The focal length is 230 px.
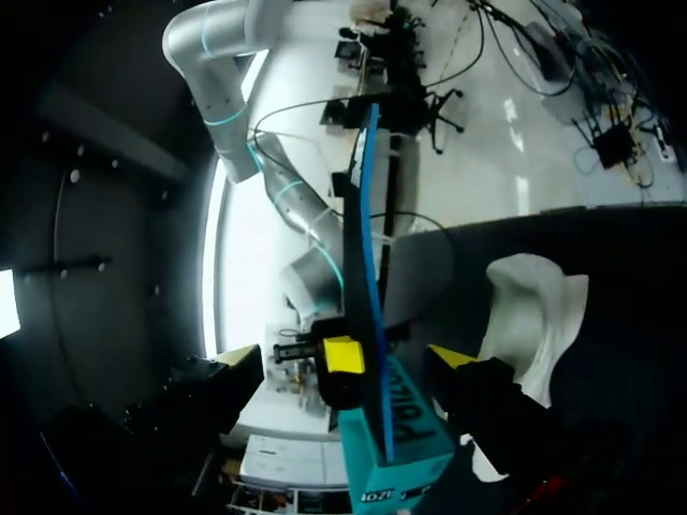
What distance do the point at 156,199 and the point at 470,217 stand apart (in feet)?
11.682

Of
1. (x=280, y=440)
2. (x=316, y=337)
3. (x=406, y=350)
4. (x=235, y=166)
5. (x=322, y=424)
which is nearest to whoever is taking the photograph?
(x=316, y=337)

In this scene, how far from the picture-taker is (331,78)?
2829 millimetres

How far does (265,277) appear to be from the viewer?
3.023 meters

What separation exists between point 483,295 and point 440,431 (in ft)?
0.913

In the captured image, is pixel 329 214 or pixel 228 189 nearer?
pixel 329 214

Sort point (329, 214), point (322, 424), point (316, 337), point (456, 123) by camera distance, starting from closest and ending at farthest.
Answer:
point (316, 337) < point (329, 214) < point (456, 123) < point (322, 424)

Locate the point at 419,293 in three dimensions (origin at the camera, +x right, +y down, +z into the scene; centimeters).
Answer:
(19.8, 8.0, 57.4)

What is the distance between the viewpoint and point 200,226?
8.136 feet

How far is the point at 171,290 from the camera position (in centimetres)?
260.5

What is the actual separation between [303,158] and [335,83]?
1.528m

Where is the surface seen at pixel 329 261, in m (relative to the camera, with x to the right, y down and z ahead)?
(-0.027, -0.004, 0.406)

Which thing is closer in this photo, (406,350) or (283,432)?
(406,350)

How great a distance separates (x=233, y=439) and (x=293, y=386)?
4.864ft

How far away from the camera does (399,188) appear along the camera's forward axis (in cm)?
302.1

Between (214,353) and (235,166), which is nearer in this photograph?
(235,166)

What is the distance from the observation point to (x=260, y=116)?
111.11 inches

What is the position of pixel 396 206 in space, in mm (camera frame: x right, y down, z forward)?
(753, -818, 3137)

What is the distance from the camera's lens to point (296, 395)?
3192mm

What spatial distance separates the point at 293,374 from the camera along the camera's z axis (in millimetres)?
3159

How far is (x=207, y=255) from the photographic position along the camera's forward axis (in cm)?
253.4

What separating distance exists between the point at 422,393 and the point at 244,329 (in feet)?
10.451

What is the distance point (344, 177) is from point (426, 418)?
277.8cm
